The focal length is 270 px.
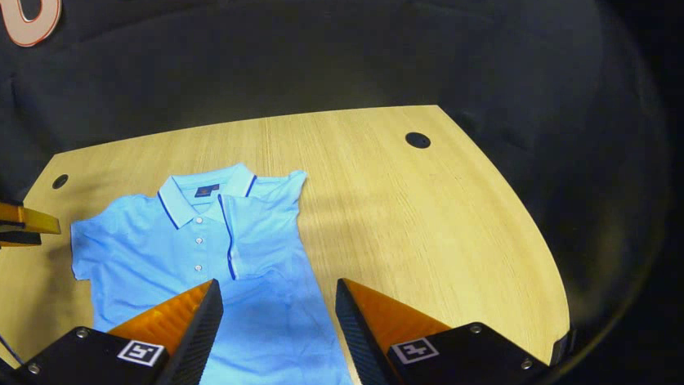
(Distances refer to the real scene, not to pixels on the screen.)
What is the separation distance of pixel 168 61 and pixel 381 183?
1.466 feet

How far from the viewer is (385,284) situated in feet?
0.97

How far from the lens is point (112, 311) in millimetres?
206

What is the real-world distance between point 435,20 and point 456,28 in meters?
0.06

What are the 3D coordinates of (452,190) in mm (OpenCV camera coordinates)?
(186, -1, 412)

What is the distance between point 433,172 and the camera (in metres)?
0.44

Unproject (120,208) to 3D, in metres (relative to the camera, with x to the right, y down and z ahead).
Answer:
(-0.358, 0.038, 0.319)

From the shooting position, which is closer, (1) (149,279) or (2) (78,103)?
(1) (149,279)

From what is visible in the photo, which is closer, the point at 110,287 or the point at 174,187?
the point at 110,287

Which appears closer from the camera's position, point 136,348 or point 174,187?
point 136,348

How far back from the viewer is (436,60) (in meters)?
0.47

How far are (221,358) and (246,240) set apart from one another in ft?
0.56

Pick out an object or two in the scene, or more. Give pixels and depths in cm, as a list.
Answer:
- wooden table [443,232]: 35.3 cm
- light blue shirt [207,257]: 29.0 cm

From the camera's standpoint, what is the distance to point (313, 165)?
1.441 feet

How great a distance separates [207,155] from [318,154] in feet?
0.69

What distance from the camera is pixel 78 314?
7.03 inches

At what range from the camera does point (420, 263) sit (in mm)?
317

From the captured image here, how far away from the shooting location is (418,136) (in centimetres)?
51.7
